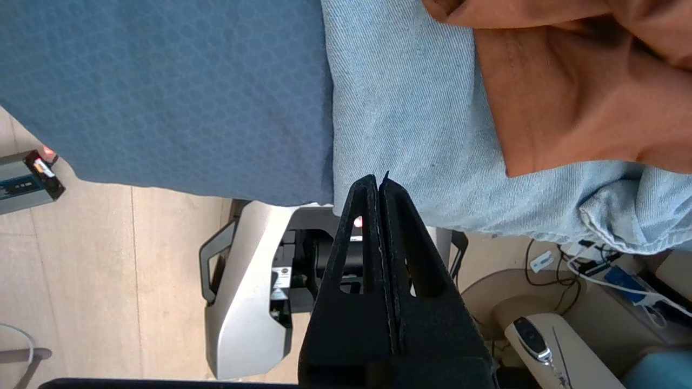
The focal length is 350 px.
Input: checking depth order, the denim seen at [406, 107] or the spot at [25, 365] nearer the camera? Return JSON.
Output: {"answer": "denim seen at [406, 107]"}
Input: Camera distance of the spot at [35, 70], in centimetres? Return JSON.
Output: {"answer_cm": 18.6}
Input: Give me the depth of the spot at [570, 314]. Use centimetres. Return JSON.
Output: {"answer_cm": 147.6}
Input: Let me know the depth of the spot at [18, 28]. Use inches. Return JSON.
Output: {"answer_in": 6.8}
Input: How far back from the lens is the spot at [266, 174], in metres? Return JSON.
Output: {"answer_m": 0.247}
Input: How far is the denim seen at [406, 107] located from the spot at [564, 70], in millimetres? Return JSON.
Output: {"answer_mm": 94}
